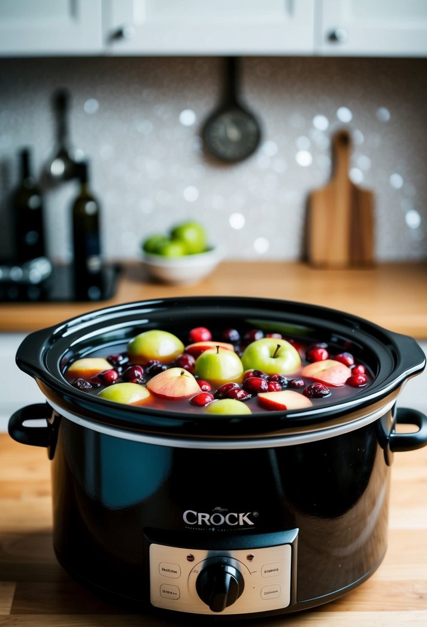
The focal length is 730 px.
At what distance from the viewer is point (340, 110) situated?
2.42m

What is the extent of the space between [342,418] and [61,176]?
198 centimetres

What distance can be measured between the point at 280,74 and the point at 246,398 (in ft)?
6.03

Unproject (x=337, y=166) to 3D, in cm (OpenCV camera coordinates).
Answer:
(42, -49, 244)

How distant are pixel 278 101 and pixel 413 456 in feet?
5.29

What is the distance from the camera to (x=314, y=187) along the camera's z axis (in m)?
2.48

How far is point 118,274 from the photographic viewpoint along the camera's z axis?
2.32m

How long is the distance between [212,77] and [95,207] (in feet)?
1.97

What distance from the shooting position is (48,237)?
2.52 meters

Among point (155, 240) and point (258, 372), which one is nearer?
point (258, 372)

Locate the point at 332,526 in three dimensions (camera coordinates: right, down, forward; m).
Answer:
(0.12, 0.21, 0.70)

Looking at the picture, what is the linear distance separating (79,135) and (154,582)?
1984 mm

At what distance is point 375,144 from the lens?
8.06ft

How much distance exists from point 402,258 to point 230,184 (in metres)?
0.66

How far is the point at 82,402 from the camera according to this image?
2.15 ft

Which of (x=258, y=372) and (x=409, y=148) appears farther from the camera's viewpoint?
(x=409, y=148)

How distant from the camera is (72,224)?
7.21 feet

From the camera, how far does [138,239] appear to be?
252 centimetres

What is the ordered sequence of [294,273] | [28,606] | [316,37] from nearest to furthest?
[28,606]
[316,37]
[294,273]

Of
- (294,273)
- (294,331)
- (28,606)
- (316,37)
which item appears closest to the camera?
(28,606)

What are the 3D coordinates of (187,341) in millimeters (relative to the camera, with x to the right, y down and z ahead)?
(-36, 40, 1011)

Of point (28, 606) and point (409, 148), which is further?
point (409, 148)

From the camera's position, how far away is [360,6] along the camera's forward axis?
197 centimetres
